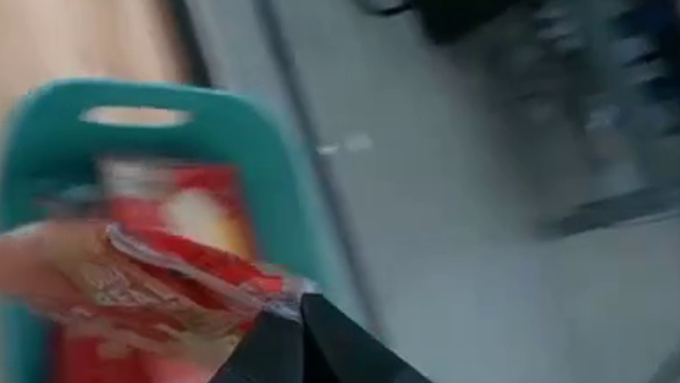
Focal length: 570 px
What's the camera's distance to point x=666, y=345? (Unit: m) Maybe 3.119 metres.
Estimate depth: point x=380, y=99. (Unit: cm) Depth: 206.3 centimetres.
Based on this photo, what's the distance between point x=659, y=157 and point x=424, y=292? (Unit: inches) Around 45.9 inches, point to point.
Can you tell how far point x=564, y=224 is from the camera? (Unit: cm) Roughly 274.3 centimetres.
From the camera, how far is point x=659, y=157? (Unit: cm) 240.5 centimetres.
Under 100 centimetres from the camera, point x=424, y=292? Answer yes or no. No
